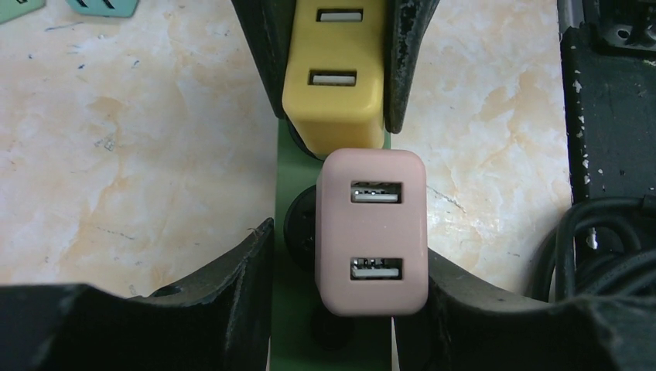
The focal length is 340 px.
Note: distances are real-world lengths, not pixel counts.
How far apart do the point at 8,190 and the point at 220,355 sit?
19.8 cm

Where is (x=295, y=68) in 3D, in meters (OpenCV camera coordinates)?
(-0.010, -0.029, 0.084)

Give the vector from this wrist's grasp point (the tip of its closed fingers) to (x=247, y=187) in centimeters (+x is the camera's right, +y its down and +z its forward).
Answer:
(-4.8, -1.8, 3.5)

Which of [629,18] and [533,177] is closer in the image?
[533,177]

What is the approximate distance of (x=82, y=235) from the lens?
0.572 feet

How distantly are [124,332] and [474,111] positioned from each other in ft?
0.680

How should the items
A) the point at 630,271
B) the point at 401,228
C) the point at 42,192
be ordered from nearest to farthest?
the point at 401,228
the point at 630,271
the point at 42,192

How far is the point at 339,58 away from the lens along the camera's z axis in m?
0.083

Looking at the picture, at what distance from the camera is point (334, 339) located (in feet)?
0.383

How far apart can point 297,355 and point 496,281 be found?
109 mm

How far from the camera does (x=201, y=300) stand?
0.065 metres

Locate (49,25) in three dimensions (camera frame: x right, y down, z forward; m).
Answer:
(-0.191, -0.108, 0.223)

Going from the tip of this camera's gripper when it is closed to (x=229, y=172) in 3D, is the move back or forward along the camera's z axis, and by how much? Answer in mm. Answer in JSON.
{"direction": "forward", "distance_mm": 38}

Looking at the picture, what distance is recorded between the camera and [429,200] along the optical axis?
18.3cm

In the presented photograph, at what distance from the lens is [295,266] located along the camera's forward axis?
12.4 centimetres

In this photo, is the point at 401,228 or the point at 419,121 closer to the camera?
the point at 401,228

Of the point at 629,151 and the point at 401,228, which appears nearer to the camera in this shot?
the point at 401,228

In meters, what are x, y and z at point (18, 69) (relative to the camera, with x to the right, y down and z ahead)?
(-0.200, -0.074, 0.210)

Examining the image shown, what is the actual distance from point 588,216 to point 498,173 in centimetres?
4.8

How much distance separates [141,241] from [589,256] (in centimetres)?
23.4

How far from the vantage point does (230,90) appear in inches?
8.13

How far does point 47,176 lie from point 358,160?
7.74 inches

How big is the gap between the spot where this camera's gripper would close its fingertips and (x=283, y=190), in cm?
3.1

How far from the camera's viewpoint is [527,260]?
17.2cm

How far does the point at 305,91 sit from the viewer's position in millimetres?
83

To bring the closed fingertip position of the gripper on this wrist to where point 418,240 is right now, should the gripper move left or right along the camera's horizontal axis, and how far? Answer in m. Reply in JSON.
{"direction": "right", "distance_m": 0.020}

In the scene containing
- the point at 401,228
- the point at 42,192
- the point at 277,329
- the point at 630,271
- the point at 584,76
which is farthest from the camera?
the point at 584,76
